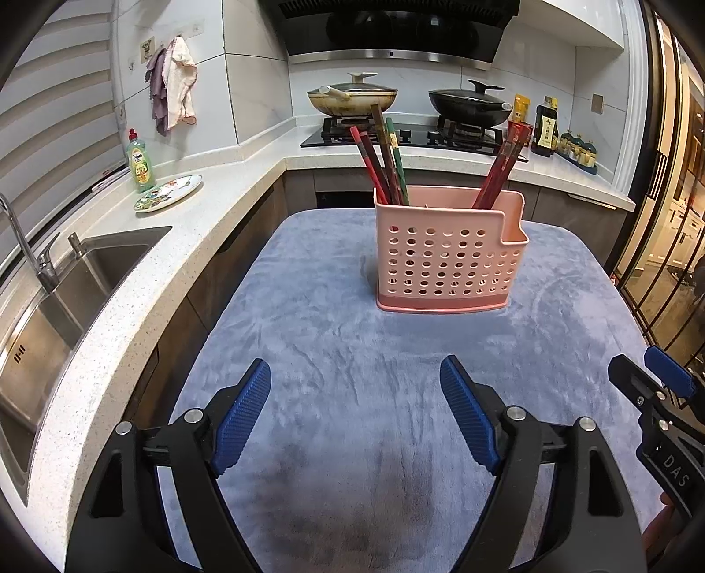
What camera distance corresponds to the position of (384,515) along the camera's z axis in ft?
0.556

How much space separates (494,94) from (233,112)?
1126 mm

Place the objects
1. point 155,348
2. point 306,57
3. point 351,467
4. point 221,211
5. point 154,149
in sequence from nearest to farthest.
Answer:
1. point 351,467
2. point 155,348
3. point 221,211
4. point 154,149
5. point 306,57

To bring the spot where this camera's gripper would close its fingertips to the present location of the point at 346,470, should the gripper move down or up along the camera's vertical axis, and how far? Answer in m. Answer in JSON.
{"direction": "down", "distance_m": 0.132}

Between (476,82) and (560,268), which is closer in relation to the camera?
(560,268)

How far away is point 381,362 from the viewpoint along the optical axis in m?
0.290

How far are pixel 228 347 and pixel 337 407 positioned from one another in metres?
0.161

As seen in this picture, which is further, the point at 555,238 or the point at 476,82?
the point at 476,82

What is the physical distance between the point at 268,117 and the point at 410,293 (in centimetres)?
90.7

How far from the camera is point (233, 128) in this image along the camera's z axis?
0.639m

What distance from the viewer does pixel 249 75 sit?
2.068 feet

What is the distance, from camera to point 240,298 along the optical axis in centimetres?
37.8

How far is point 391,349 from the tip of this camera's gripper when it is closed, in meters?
0.181

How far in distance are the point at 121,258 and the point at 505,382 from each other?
0.634 meters

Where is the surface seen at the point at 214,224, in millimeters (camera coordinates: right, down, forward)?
(-238, -105, 412)

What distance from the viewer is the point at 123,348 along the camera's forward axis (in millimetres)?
222

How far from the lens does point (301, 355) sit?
11.90 inches

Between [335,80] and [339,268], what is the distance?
3.488 ft

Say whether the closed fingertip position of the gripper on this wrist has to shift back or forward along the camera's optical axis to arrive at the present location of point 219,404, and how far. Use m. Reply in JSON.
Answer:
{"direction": "back", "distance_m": 0.052}

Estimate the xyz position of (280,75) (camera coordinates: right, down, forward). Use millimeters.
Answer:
(-309, -900, 868)

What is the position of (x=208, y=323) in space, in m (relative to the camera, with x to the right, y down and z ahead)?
(-0.255, 0.066, 0.426)

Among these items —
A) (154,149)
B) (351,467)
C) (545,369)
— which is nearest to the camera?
(351,467)

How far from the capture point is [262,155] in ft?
2.406

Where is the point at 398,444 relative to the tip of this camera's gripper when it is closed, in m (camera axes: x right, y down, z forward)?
(0.042, 0.114, 0.090)

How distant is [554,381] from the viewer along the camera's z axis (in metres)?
0.239

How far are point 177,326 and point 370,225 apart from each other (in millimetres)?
381

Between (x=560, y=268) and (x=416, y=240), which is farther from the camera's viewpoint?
(x=560, y=268)
